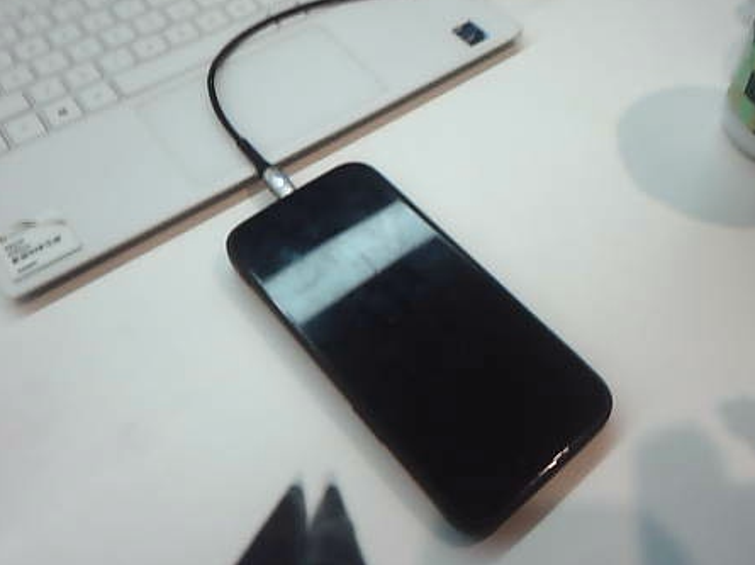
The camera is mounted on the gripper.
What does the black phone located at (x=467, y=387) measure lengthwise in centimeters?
Around 16.2 cm, longest side.
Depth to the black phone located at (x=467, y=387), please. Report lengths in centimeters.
Depth: 29.4 cm.
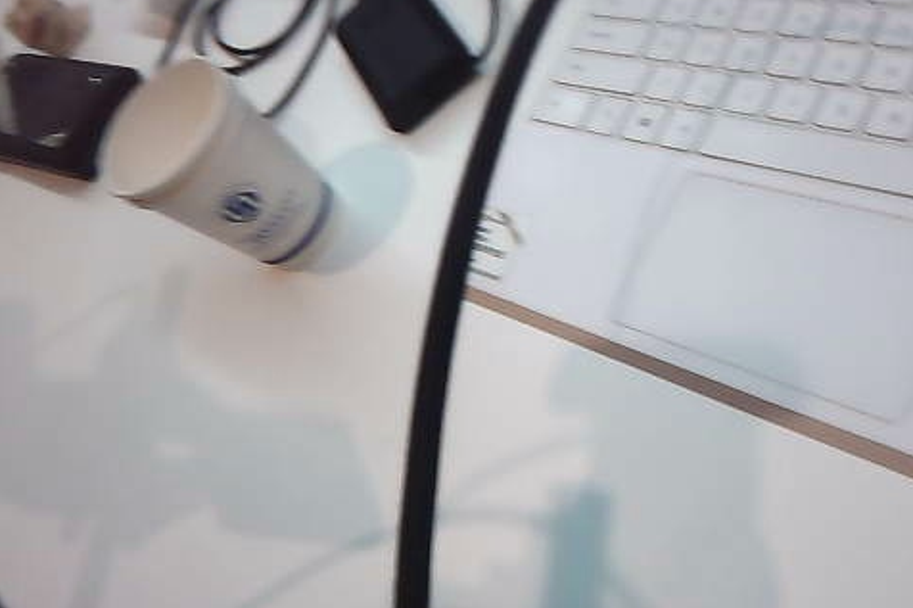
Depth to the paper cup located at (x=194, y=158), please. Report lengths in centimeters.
Depth: 37.0 cm.
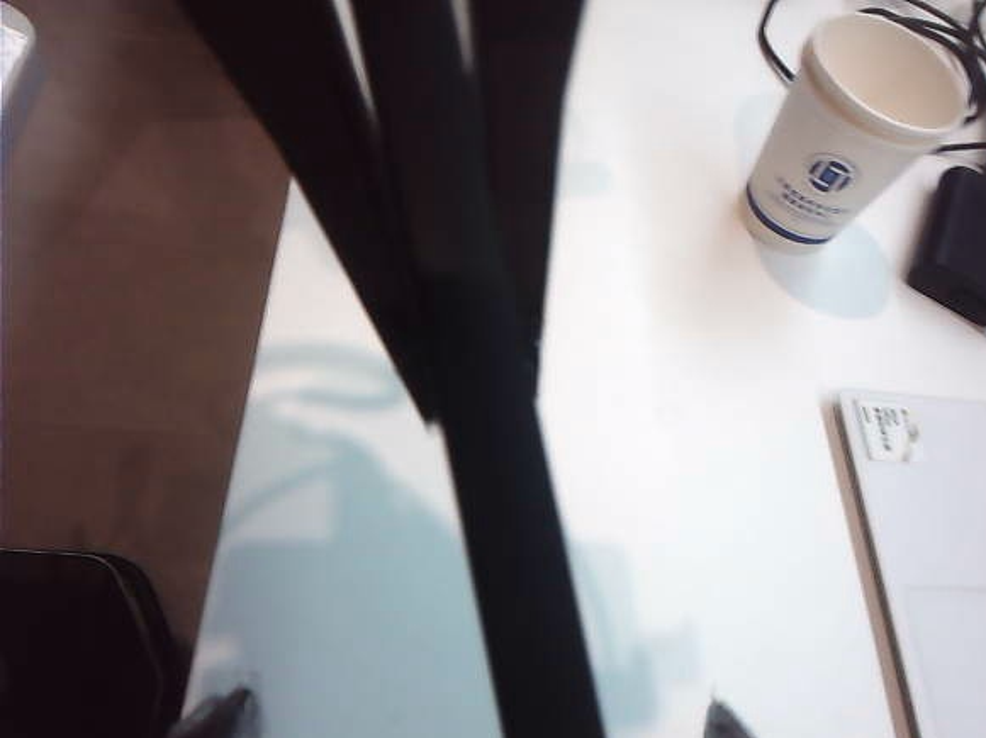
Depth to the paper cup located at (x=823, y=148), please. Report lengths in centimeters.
Depth: 34.1 cm.
